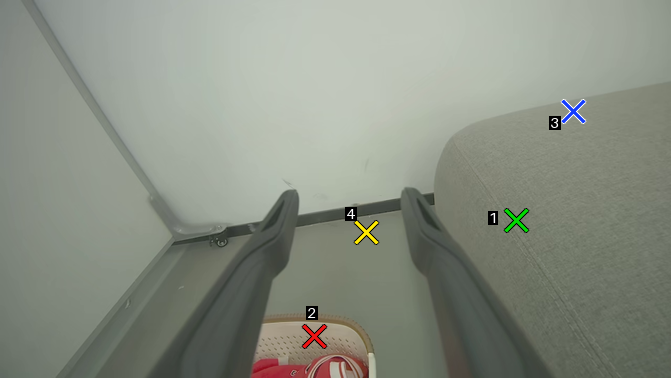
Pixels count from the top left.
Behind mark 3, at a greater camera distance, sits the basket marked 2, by 8.5 cm.
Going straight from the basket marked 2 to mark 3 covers 55.6 cm.
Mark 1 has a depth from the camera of 27.4 cm.
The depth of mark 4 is 81.4 cm.
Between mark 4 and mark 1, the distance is 55.8 cm.
